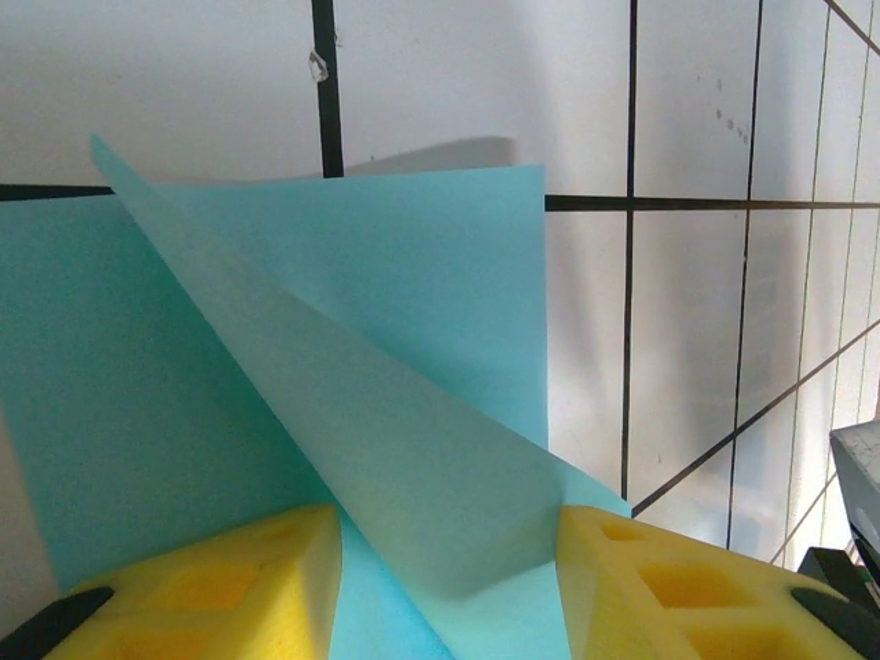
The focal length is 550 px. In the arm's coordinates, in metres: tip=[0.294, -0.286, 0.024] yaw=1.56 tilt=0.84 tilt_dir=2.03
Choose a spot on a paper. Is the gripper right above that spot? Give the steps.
Paper: pixel (450, 494)
Where the gripper would land: (445, 531)
Gap right in the picture ~ -0.004 m
Gap up in the picture ~ 0.009 m
Picture right, in the arm's axes = (cos(yaw), sin(yaw)) = (cos(1.56), sin(1.56)) = (0.011, 1.000)
Picture up, in the arm's axes = (-sin(yaw), cos(yaw)) = (-1.000, 0.011)
Move = gap right * picture right + gap up * picture up = -0.004 * (0.011, 1.000) + 0.009 * (-1.000, 0.011) = (-0.009, -0.004) m
New position = tip + move = (0.294, -0.286) + (-0.009, -0.004) = (0.285, -0.290) m
Distance to move = sqrt((-0.009)**2 + (-0.004)**2) = 0.010 m
Lined up (within 0.02 m)? 0.010 < 0.02, so yes
